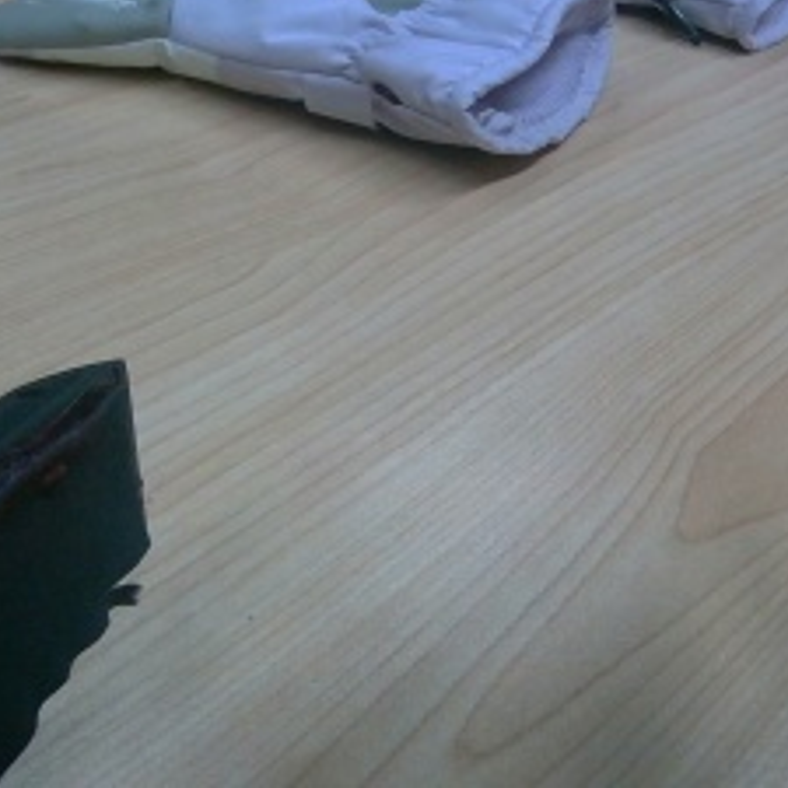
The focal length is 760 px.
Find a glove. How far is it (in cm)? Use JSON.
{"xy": [467, 68], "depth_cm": 23.2}
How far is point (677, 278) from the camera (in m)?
0.21
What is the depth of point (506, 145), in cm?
23.9
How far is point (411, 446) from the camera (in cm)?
16.3
